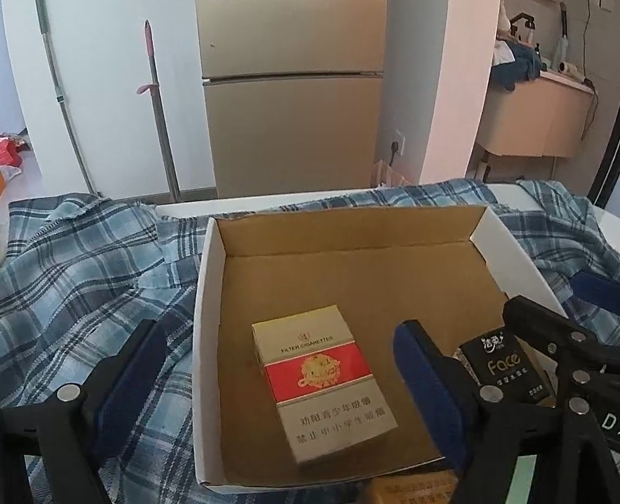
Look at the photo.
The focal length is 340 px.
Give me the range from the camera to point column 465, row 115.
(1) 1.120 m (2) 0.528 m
1
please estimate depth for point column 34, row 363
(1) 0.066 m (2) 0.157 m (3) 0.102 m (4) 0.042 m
2
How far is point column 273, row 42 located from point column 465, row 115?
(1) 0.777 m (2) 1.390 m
1
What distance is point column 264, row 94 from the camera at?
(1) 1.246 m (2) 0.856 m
2
